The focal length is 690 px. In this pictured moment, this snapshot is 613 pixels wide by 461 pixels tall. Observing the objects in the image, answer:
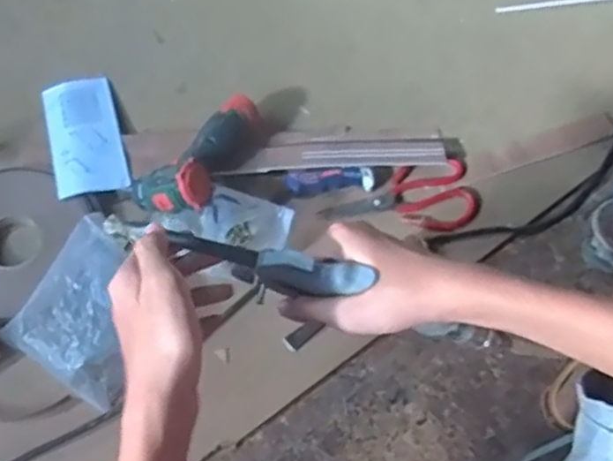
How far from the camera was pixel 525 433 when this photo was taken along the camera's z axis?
0.888 metres

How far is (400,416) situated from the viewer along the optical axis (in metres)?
0.877

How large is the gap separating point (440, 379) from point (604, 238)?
0.262 m

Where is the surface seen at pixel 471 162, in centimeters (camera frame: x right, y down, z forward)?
(22.7, -9.0, 103.6)

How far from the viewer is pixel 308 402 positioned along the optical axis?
871 mm

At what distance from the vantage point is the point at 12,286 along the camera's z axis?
0.887 metres

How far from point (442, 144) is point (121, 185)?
46.2 cm

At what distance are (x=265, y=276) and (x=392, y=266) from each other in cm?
8.4

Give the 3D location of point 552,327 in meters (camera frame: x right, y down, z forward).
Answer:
(0.140, 0.058, 0.416)

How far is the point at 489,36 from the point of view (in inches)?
43.33

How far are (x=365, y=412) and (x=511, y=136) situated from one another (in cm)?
49.4

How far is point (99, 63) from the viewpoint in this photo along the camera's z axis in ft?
3.619

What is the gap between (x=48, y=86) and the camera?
3.470 ft

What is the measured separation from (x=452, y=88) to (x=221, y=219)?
41.2 cm

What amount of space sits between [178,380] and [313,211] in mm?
677

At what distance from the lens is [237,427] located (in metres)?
0.844

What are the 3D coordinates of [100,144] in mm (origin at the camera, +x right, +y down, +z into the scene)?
(-299, -120, 994)

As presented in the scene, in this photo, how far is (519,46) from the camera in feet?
3.659
